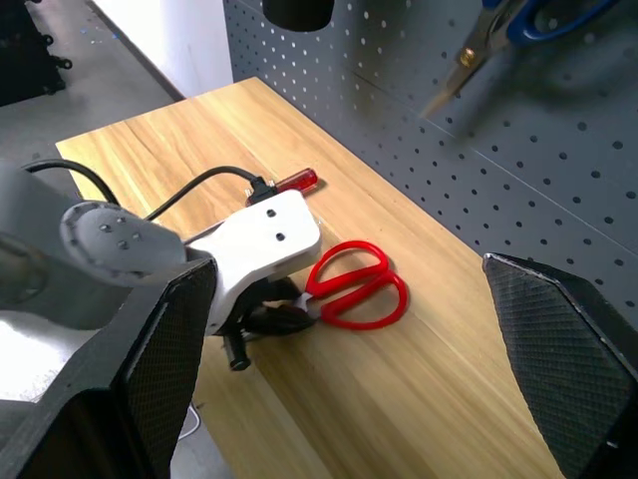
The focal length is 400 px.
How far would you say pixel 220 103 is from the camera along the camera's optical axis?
0.559 m

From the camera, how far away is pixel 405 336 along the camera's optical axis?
333 mm

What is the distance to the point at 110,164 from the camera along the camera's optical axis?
1.536 feet

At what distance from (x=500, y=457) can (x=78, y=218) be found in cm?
30.6

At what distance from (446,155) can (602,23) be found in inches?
6.47

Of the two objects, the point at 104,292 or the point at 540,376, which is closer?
the point at 540,376

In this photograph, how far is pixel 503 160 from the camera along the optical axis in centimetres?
33.2

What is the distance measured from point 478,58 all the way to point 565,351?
25.9 cm

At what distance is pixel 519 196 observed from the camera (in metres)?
0.335

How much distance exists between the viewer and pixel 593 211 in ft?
0.944

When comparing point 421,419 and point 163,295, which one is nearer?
point 163,295

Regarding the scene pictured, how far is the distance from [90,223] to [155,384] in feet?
0.467

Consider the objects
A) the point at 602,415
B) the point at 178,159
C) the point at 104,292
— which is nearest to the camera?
the point at 602,415

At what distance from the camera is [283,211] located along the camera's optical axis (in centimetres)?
24.6

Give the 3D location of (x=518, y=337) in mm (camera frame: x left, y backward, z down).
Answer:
(-46, -87, 22)

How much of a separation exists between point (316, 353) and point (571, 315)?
10.51 inches

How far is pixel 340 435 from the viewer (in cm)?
28.1

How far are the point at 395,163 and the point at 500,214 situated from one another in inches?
5.30

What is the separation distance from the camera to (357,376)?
30.9 centimetres

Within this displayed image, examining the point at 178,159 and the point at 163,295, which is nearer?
the point at 163,295

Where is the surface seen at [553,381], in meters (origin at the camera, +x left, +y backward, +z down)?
(-0.046, -0.075, 0.027)

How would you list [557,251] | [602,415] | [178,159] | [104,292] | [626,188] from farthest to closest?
1. [178,159]
2. [557,251]
3. [626,188]
4. [104,292]
5. [602,415]

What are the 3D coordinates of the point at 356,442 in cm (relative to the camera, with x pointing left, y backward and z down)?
(-3.1, -27.8, 14.4)
